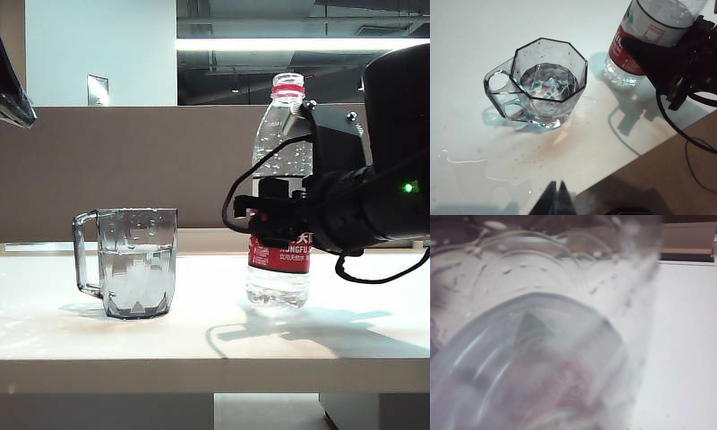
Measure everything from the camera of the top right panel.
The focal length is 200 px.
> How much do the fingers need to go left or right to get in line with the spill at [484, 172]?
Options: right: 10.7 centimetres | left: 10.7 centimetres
left: 10.7 centimetres
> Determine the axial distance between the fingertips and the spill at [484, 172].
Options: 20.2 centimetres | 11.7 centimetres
11.7 centimetres
